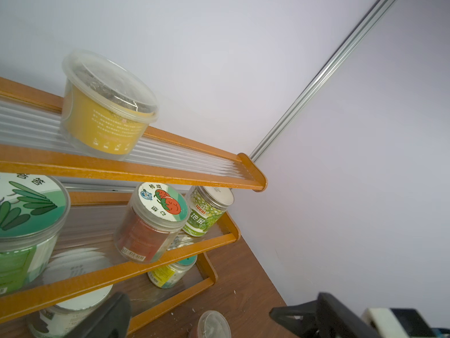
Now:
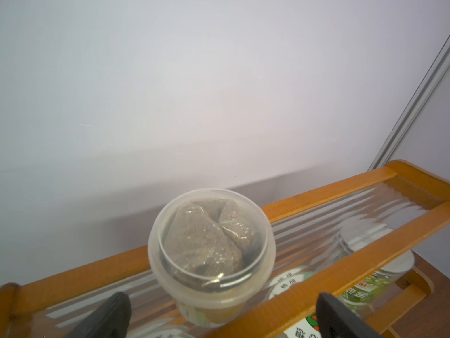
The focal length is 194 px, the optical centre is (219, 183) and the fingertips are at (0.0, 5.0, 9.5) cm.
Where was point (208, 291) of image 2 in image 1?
[103, 94]
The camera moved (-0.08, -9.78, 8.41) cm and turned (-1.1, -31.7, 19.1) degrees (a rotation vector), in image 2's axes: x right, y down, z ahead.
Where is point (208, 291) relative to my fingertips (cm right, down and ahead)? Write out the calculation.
In image 1: (103, 94)
Lens distortion: small, but non-square pixels can throw off triangulation
Depth ≈ 9.6 cm
Right of the camera ≈ -0.6 cm
Down from the camera ≈ 5.0 cm
Offset = (right, down, depth) - fingertips = (-0.6, 5.0, 9.6) - (0.0, 5.0, 9.5) = (-0.6, 0.0, 0.1) cm
Between the fingers? yes
